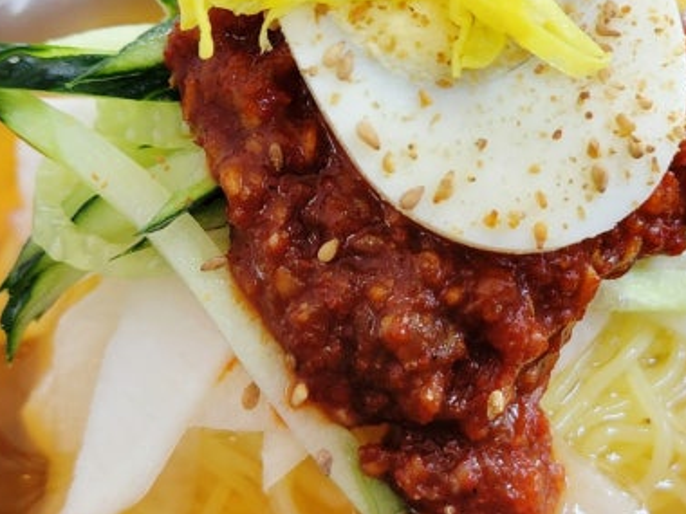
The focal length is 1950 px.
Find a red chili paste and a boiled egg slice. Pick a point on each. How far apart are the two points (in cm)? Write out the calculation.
Red chili paste: pixel (432, 291), depth ~ 21.7 cm
Boiled egg slice: pixel (517, 101), depth ~ 22.0 cm
Gap in the image plane ~ 2.3 cm
Depth gap = 22.0 - 21.7 = 0.3 cm
Straight-line distance = sqrt(gap in the image plane**2 + depth gap**2) = sqrt(2.3**2 + 0.3**2) = 2.3 cm
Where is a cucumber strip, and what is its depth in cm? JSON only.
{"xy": [217, 305], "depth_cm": 22.9}
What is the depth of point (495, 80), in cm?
22.1
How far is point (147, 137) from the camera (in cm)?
24.1
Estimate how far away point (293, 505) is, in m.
0.236
